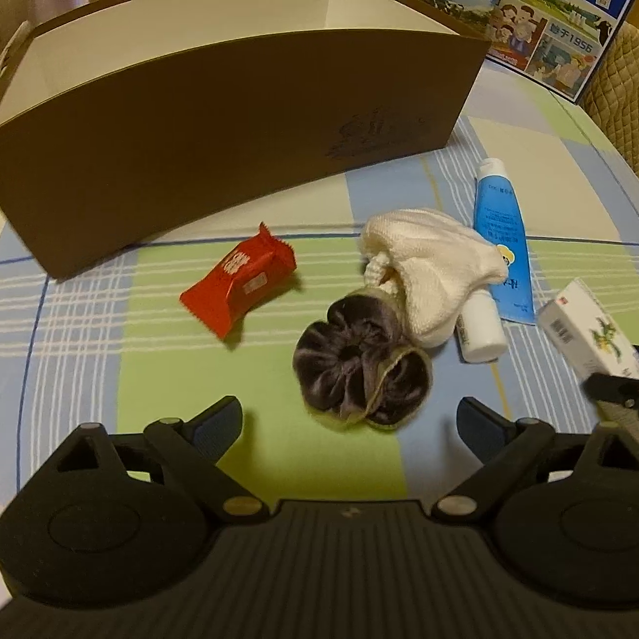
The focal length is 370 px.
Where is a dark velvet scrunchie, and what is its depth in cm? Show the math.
Position in the image: (360, 374)
Endpoints: (326, 315), (396, 428)
Span in pixels = sqrt((396 - 326)^2 + (428 - 315)^2) = 133 px
Actual span: about 6.5 cm
Depth = focal length * actual span / span in pixels = 370 * 6.5 / 133 = 18.1 cm
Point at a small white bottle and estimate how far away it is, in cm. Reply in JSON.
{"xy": [481, 330], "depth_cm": 19.6}
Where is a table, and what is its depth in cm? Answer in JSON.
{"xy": [115, 344], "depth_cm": 18.0}
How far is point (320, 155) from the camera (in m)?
0.241
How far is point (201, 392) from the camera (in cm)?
17.8
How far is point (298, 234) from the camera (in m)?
0.237
